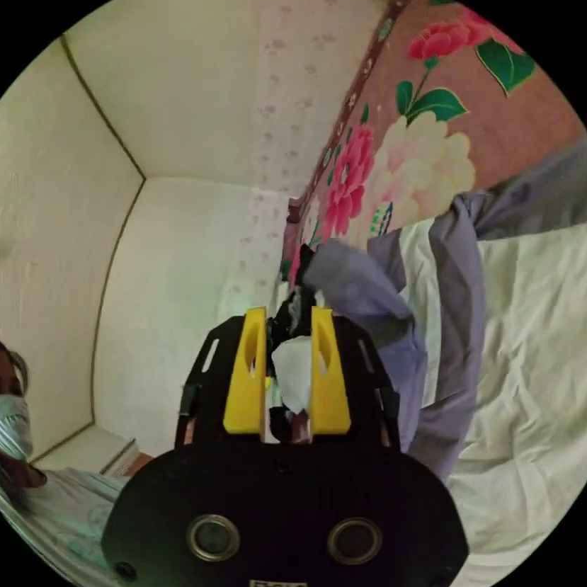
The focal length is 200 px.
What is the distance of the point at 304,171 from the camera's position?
163.4cm

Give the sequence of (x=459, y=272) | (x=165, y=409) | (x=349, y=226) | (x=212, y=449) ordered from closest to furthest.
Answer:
(x=212, y=449)
(x=459, y=272)
(x=349, y=226)
(x=165, y=409)

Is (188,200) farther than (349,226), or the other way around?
(188,200)

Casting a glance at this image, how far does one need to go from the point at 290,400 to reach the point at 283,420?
0.27m

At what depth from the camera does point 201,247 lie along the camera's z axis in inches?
73.17

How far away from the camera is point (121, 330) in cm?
164.8

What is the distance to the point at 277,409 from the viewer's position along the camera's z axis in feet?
2.46

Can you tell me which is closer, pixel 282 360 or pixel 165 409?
pixel 282 360

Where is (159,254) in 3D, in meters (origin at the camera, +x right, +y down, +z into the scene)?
(-1.385, -0.436, 1.798)

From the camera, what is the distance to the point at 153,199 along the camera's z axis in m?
1.84

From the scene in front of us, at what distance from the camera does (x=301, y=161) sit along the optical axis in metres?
1.52

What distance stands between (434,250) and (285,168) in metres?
1.80

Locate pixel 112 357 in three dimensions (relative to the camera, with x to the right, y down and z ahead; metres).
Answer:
(-2.021, 0.658, 1.588)

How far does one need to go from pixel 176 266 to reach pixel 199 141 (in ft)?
3.99

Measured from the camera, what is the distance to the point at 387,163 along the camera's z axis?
0.44 m

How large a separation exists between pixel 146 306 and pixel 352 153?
2144mm

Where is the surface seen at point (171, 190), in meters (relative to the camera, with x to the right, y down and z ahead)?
(-1.362, -1.199, 1.868)

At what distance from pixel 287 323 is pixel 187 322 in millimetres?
1278

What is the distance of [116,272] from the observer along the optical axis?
1.71 meters

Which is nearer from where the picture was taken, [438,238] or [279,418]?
[438,238]

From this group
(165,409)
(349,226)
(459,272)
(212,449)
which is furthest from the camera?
(165,409)

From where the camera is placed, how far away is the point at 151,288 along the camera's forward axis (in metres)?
1.75

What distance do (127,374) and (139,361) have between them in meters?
0.26
